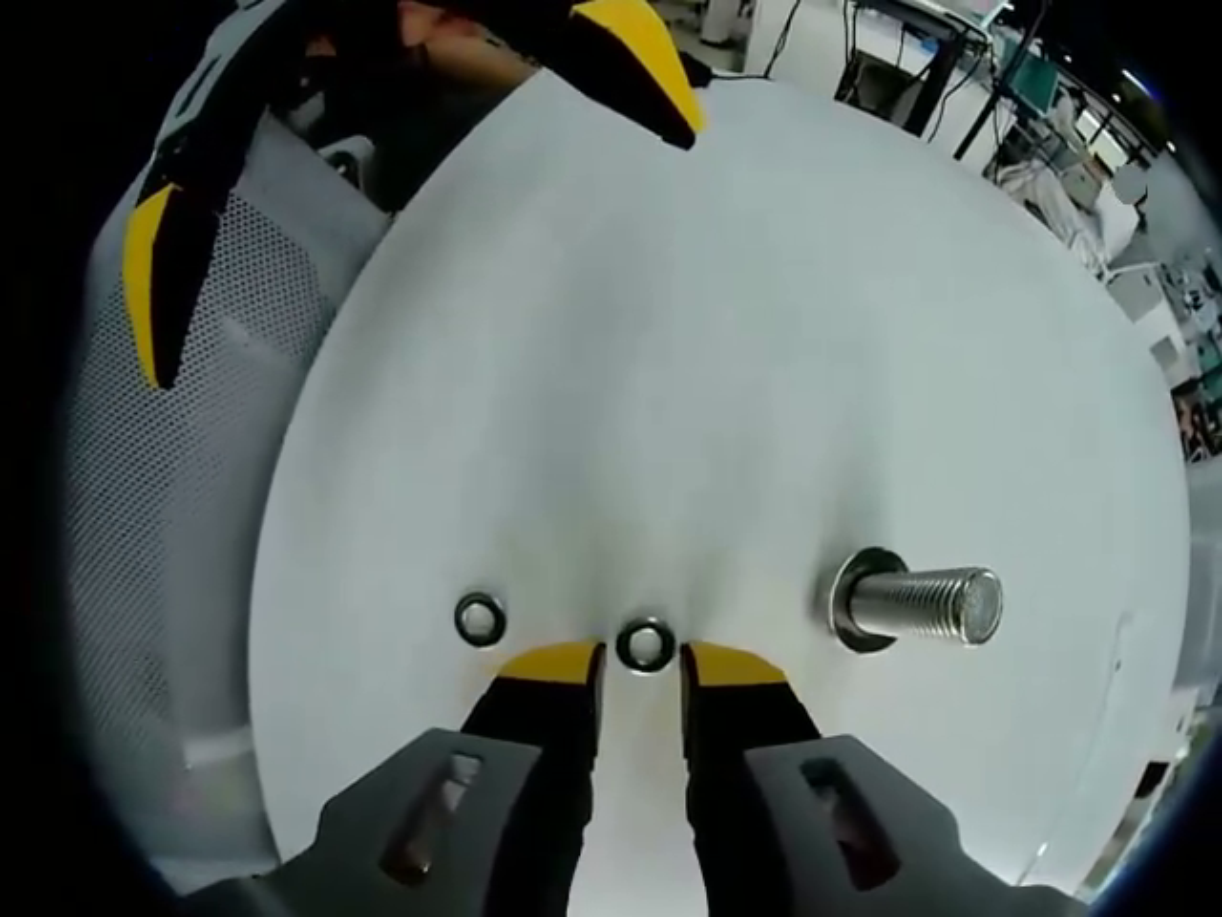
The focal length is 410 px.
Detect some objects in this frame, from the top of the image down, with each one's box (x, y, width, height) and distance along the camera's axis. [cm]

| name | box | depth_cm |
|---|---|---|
| metal ring | [829, 546, 80, 109] | 11.1 |
| silver threaded bolt | [827, 548, 175, 105] | 9.7 |
| metal ring | [615, 617, 63, 57] | 12.1 |

